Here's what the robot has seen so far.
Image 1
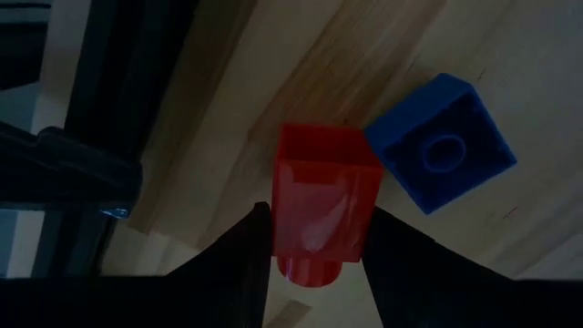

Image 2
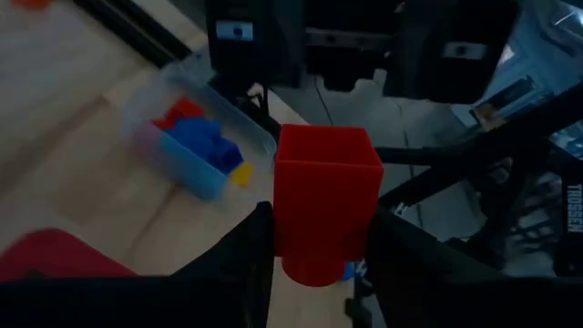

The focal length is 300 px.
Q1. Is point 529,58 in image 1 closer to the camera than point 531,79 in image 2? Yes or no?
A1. Yes.

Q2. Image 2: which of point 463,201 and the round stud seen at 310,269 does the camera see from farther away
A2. Point 463,201.

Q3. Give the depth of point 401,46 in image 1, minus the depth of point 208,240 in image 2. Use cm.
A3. -27.2 centimeters.

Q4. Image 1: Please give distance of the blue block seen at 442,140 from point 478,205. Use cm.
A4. 5.3 centimeters.

